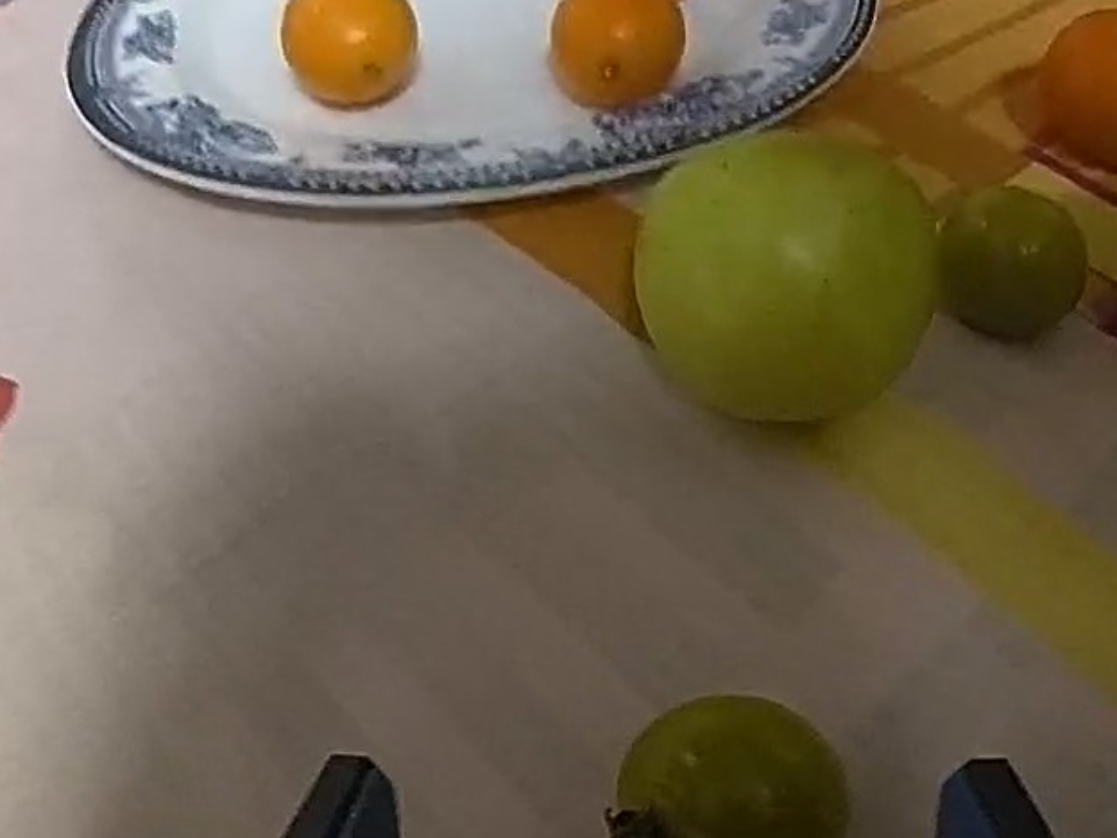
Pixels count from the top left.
[request] If the small orange fruit at [613, 29] is dragged toward the green fruit at [783, 255], which side of the small orange fruit at [613, 29] trails, left or right?
[reply] left
[request] In a horizontally mirrored copy of this shot, the small orange fruit at [613, 29] sits on which side of the green fruit at [783, 255], left or right?
[reply] right
